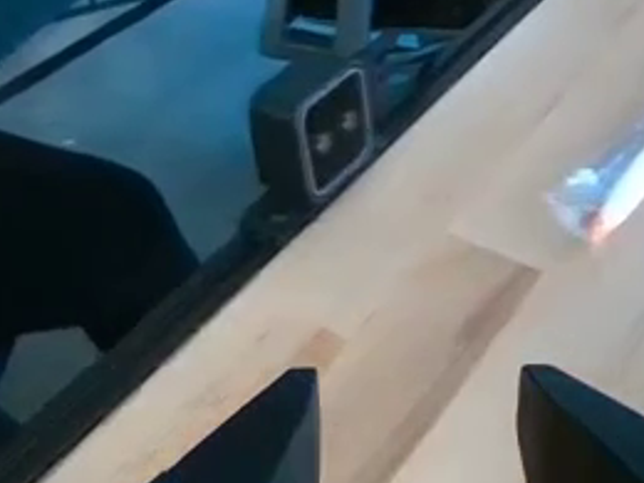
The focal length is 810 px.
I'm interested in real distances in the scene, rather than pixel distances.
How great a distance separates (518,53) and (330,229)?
0.17 m

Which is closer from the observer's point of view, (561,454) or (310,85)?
(561,454)

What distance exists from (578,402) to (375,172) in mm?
273

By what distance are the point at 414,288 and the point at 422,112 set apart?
11.7 centimetres

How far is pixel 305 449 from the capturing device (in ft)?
0.28

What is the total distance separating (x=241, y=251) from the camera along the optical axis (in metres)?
0.33

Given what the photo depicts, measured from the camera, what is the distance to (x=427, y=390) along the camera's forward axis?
0.27 m

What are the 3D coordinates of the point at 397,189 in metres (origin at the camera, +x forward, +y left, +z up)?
(0.348, -0.034, 0.023)

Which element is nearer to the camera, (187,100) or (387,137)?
(387,137)

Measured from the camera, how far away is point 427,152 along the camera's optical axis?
36.5cm

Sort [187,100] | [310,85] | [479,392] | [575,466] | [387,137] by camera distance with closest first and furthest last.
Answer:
[575,466]
[479,392]
[310,85]
[387,137]
[187,100]

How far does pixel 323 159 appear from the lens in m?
0.33

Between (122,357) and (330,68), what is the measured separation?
14.0 centimetres

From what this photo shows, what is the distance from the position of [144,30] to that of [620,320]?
1.81 metres

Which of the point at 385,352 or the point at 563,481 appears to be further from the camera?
the point at 385,352

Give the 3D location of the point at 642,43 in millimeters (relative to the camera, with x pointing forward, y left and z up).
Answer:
(422, -172, 106)

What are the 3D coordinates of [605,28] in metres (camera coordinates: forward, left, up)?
(0.435, -0.157, 0.117)

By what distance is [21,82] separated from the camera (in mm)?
1797

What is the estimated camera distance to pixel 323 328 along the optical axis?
0.29 metres

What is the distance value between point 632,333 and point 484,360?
5.6 cm

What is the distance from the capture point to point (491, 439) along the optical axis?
0.26 m

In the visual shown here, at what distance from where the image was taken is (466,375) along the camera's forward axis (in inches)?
10.80

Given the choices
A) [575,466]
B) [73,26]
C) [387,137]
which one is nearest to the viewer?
[575,466]
